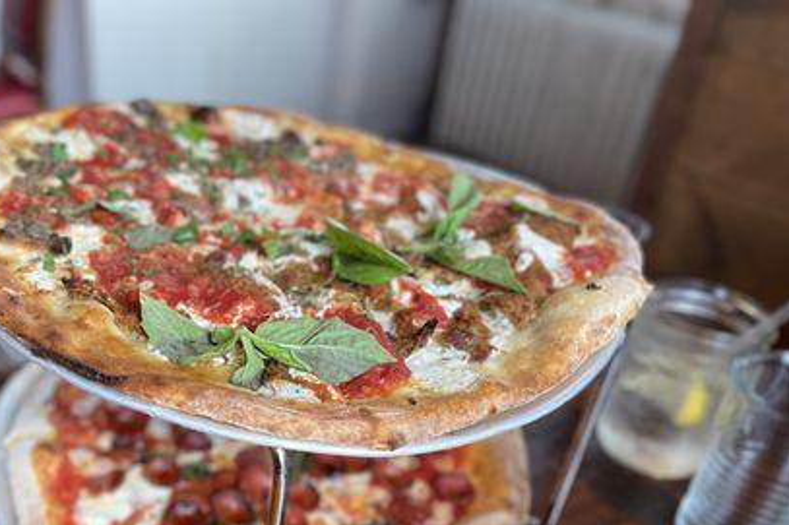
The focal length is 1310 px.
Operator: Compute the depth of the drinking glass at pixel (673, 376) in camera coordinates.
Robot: ~91.6 cm
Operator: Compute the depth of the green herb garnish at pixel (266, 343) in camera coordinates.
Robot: ~68.1 cm
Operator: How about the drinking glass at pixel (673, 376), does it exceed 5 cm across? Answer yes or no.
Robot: yes
